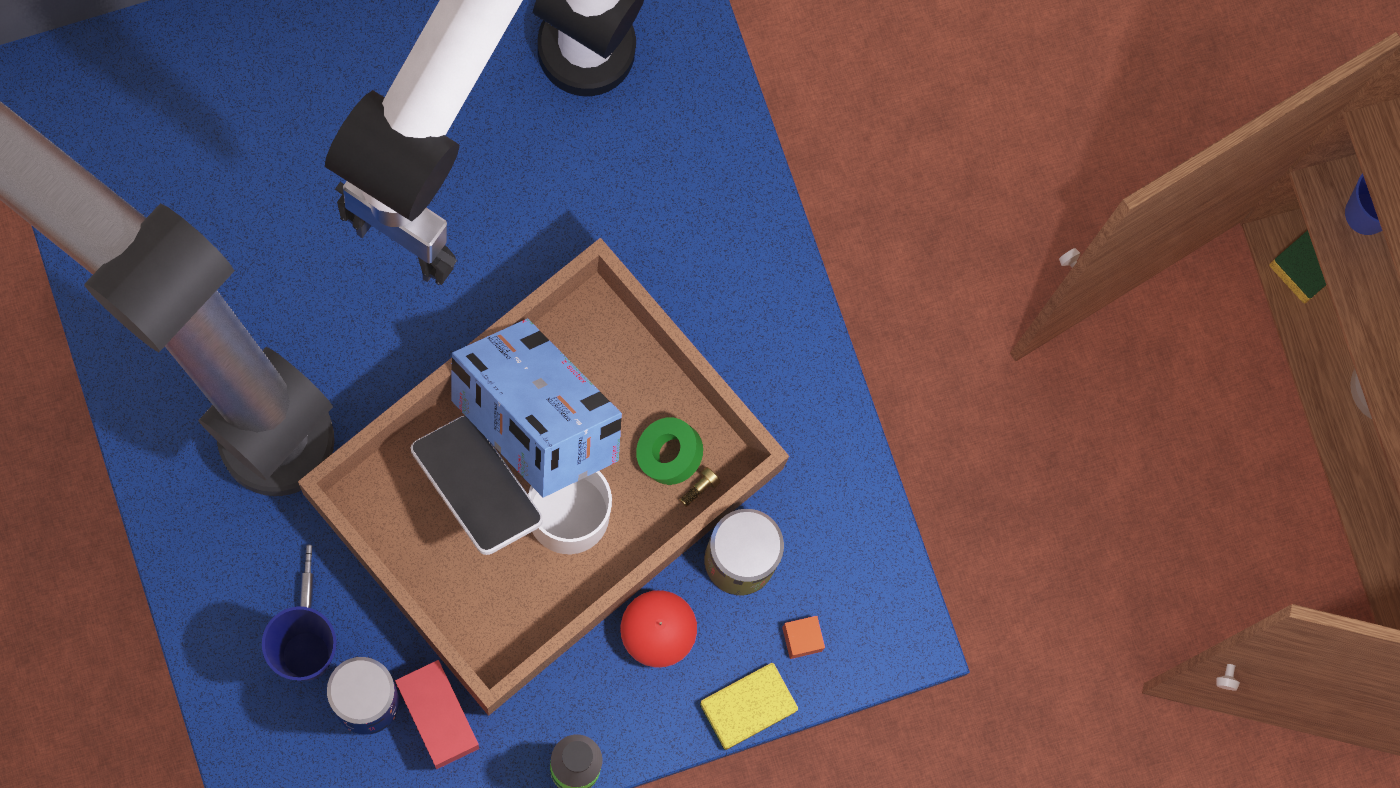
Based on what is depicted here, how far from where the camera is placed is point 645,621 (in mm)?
2981

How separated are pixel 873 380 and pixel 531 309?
3.300 ft

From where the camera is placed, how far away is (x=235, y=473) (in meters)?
3.02

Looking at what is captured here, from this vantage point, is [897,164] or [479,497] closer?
[479,497]

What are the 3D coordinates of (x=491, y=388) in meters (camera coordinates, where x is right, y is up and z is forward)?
(-0.209, 0.006, 2.959)

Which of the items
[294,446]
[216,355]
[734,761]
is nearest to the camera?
[216,355]

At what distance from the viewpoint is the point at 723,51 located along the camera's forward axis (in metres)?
3.18

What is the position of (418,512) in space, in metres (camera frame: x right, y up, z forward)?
(-0.292, -0.123, 3.058)

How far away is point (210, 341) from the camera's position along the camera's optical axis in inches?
106.27

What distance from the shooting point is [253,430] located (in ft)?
9.45

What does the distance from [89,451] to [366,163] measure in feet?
4.84

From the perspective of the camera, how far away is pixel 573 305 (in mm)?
3114

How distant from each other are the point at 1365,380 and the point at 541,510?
1.21 m

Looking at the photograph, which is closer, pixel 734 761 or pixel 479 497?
pixel 479 497

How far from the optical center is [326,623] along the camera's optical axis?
2.93 m

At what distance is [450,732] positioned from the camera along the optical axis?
2968 millimetres

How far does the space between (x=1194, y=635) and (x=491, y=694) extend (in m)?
1.29
